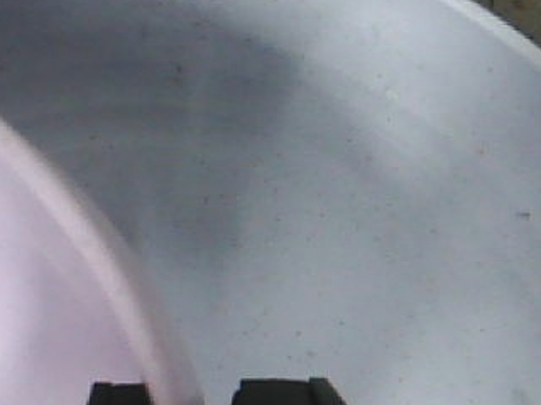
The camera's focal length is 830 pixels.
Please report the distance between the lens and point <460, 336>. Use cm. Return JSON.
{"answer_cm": 15.8}
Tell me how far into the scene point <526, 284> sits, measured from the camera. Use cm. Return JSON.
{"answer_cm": 15.4}
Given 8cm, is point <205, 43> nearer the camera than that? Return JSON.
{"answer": false}
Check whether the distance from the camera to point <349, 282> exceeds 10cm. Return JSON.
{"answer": true}
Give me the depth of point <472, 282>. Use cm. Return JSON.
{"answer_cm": 15.8}
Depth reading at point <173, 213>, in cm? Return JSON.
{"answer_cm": 16.8}
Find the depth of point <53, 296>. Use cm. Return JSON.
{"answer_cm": 14.3}
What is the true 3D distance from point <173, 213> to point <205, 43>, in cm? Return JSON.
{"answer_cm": 3.4}
